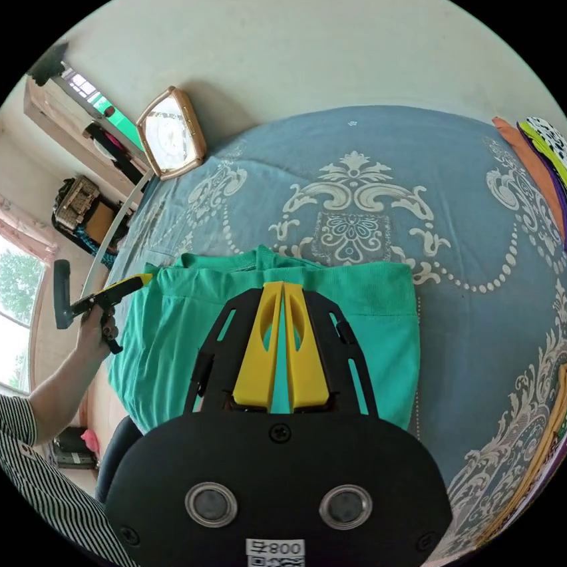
**Question:** Compare the depth of the surface at 160,223 and the surface at 351,178. Which is farther? Answer in a sentence.
**Answer:** I think the surface at 160,223.

**Question:** how far between the surface at 409,427 and the surface at 160,223
Tell me briefly.
**Answer:** Looks like 0.993 m.

**Question:** Okay, the surface at 409,427 versus the surface at 403,245: which one's closer to the camera? Answer in a sentence.
**Answer:** The surface at 409,427 is nearer.

**Question:** How far from the camera would you say the surface at 120,267 is? Tell me briefly.
**Answer:** Depth: 0.722 m.

**Question:** How far away does the surface at 433,196 sit from the point where this was shot? Tell me briefly.
**Answer:** Around 0.268 m.

